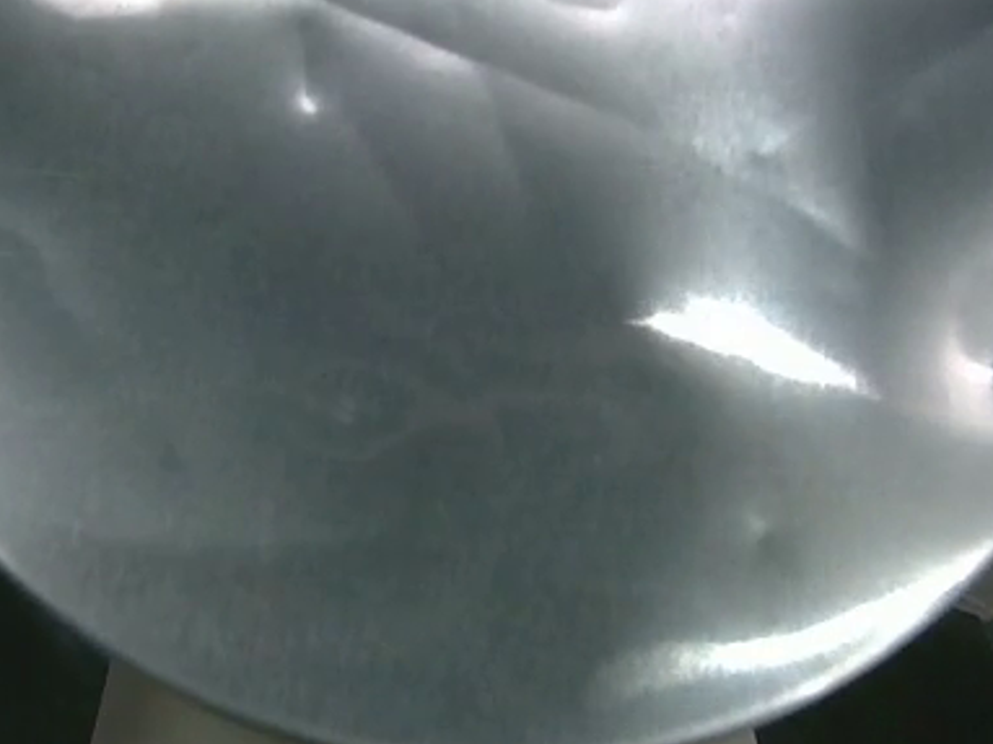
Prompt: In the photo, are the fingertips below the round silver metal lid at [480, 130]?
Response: Yes.

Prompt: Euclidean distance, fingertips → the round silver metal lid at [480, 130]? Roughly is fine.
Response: The straight-line distance between the gripper tips and the round silver metal lid at [480, 130] is 9 centimetres.

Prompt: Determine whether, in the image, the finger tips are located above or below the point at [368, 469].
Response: The finger tips appear above the point at [368, 469] in the image.

